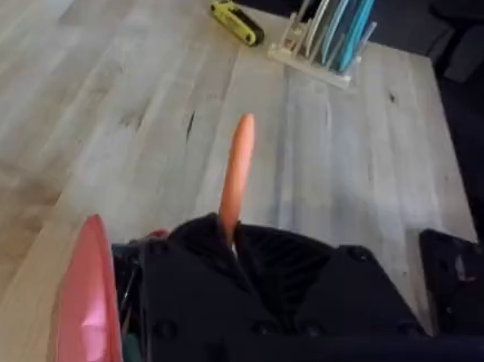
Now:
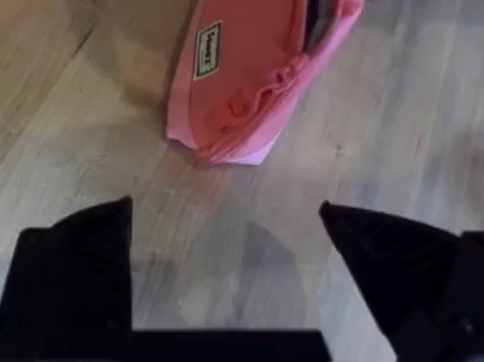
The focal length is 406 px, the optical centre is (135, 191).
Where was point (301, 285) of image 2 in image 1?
out of view
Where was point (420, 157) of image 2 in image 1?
out of view
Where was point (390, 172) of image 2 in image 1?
out of view
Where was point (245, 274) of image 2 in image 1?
out of view
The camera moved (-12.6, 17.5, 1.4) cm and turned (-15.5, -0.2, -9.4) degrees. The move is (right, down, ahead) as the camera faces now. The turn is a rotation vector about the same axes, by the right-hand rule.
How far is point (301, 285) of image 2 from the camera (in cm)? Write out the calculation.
Same point in image 1: out of view, so can't triangulate
Estimated depth ≈ 27.5 cm
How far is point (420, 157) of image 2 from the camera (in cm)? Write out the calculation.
Same point in image 1: out of view, so can't triangulate
Estimated depth ≈ 33.3 cm
